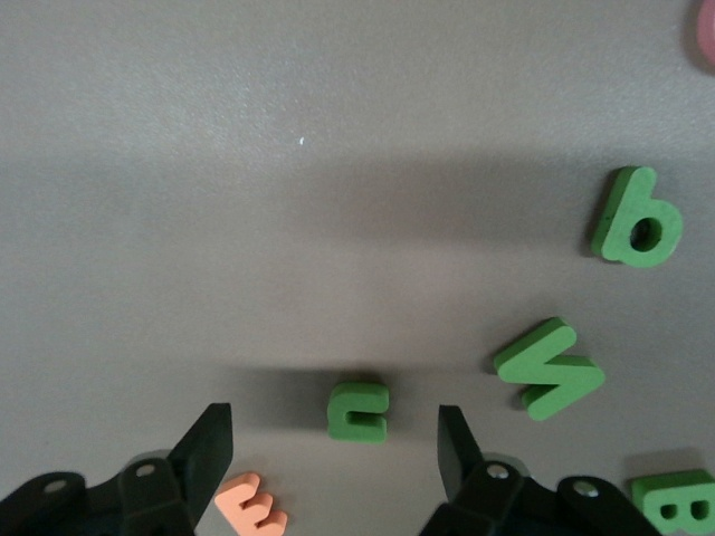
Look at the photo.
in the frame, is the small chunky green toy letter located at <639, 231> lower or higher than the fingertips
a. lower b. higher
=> b. higher
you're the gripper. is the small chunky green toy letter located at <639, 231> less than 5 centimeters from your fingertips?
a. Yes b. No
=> b. No
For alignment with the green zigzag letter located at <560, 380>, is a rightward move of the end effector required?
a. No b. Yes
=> b. Yes
